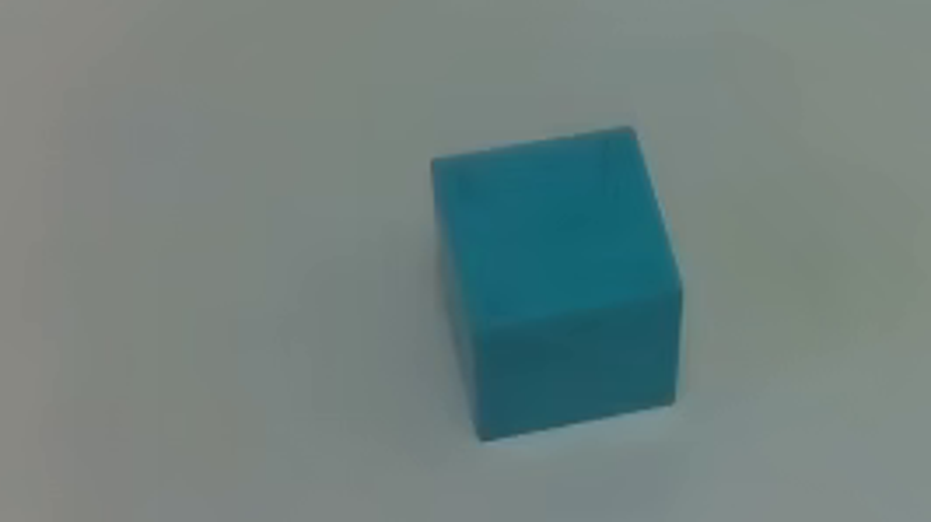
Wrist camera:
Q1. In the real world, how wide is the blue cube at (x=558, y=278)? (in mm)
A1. 41

